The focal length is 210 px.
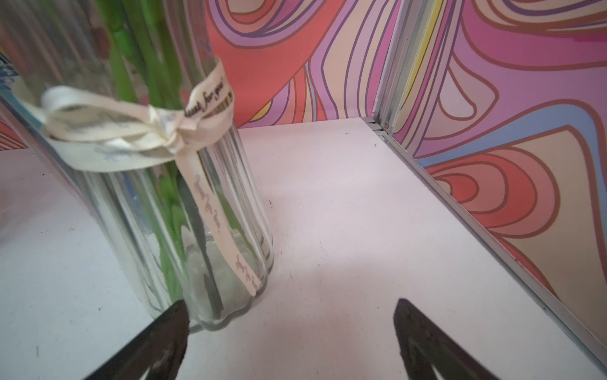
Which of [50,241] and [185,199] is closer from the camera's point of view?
[185,199]

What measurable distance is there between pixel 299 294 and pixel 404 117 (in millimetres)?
385

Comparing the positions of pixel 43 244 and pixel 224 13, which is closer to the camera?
pixel 43 244

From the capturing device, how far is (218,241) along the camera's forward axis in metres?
0.112

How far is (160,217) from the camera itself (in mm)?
99

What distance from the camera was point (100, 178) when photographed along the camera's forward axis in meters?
0.083

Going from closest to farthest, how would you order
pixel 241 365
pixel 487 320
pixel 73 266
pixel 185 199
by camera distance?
1. pixel 185 199
2. pixel 241 365
3. pixel 487 320
4. pixel 73 266

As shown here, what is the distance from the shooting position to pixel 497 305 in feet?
0.576

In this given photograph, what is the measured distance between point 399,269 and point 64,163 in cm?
23.1

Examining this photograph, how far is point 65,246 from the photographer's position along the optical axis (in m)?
0.212

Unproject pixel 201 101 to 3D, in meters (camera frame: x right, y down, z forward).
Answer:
(-0.034, -0.030, 0.078)

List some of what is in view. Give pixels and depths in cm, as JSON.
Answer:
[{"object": "cream ribbon", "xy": [210, 197], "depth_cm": 10.2}]

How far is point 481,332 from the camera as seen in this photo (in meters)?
0.161

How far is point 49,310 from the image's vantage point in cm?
17.0

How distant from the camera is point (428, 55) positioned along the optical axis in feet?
1.157

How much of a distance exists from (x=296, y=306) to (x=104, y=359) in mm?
139

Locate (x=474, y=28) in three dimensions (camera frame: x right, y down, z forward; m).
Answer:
(0.231, -0.192, 0.270)

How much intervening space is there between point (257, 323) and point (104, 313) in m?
0.123
